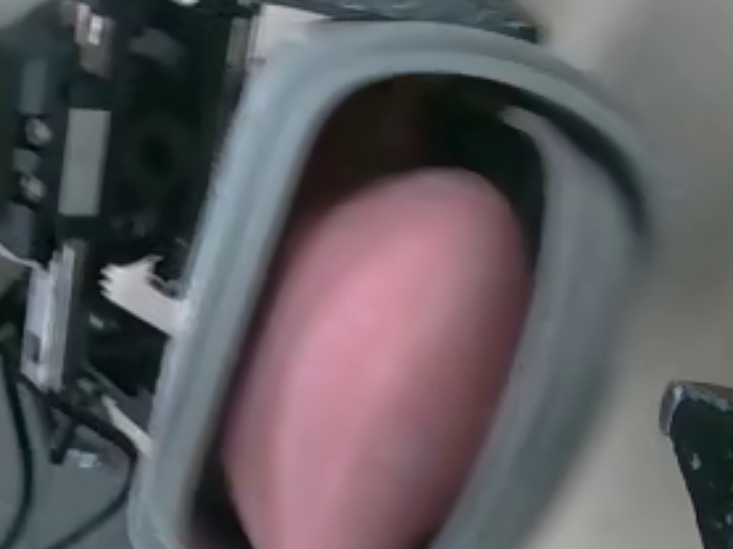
- Tell me if the pink soap bar at (370, 376) is beyond 200 millimeters from the camera. (Y/N)
- N
- What is the distance between the camera and the spot at pixel (428, 220)? A rough figure will do. Tell me briefly.
- 98 millimeters, roughly.
- Roughly how far is the pink soap bar at (370, 376) from the spot at pixel (428, 220) in the actual scene? A rough figure will do. Tell me briefly.
- approx 16 millimeters
